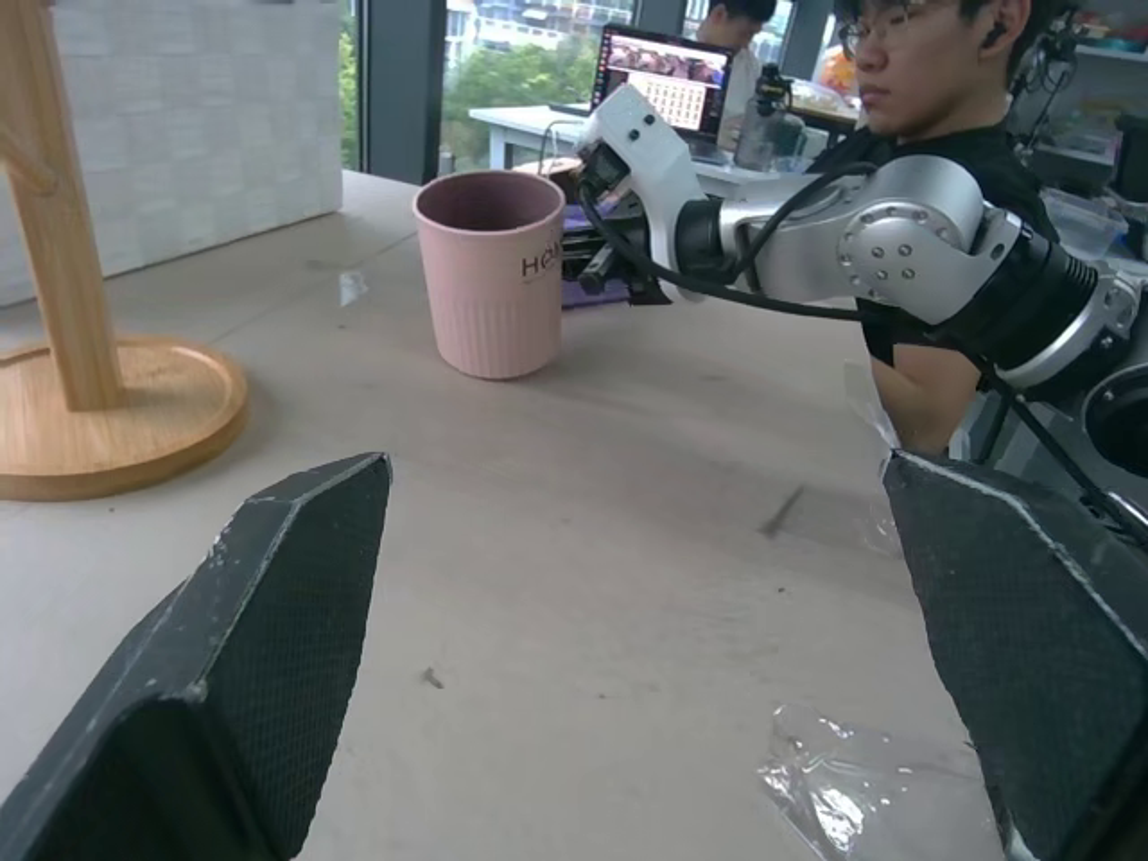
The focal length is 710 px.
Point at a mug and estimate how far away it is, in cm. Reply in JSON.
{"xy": [490, 268], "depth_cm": 35.9}
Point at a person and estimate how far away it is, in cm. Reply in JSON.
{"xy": [951, 74], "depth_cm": 74.7}
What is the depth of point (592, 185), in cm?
37.5
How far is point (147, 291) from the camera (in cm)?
46.2
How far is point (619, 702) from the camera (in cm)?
24.0
